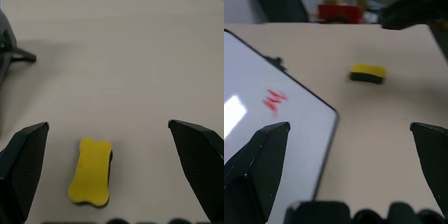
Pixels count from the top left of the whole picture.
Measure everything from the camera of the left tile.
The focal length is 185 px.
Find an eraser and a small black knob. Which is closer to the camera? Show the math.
Eraser: pixel (93, 172), depth ≈ 18.4 cm
Small black knob: pixel (12, 49), depth ≈ 24.4 cm
Compare the depths: 18.4 < 24.4
Closer: eraser
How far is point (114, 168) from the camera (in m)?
0.201
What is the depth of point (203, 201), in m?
0.074
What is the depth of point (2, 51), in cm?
23.3
